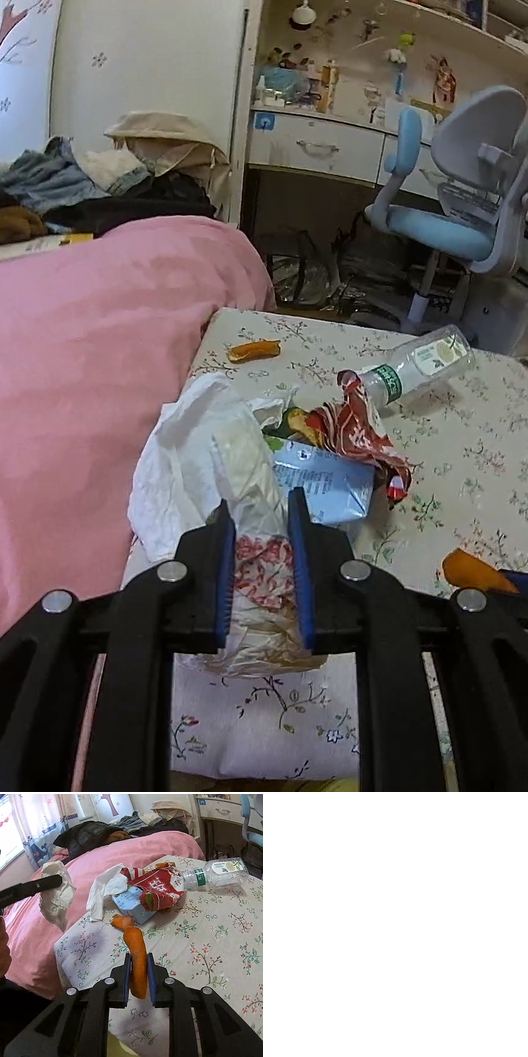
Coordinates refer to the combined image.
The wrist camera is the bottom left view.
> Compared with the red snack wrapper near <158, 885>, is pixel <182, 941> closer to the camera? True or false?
true
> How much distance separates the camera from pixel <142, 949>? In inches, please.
4.7 in
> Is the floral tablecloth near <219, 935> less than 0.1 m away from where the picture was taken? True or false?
false
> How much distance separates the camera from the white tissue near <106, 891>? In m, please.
0.263 m
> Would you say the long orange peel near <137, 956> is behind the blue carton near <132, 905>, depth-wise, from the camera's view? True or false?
false
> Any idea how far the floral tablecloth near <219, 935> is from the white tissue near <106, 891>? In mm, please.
240 mm
